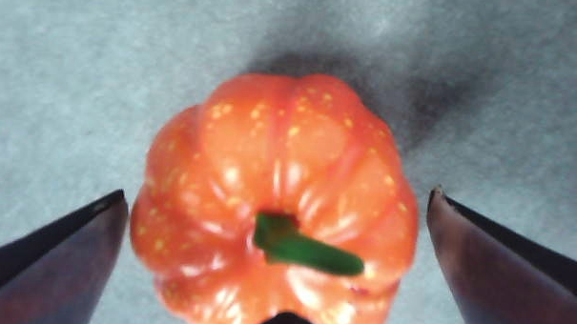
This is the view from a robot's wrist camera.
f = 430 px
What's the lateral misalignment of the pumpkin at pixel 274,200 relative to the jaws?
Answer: Left by 1 millimetre.
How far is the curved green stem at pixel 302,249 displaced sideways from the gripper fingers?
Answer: Right by 5 millimetres.
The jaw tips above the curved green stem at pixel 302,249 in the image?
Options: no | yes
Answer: yes
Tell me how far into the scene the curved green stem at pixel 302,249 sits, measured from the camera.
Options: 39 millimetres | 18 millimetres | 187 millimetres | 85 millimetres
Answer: 85 millimetres
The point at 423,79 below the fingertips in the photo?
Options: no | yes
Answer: no
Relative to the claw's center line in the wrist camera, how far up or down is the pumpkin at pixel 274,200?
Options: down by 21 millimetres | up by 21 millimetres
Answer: up by 21 millimetres
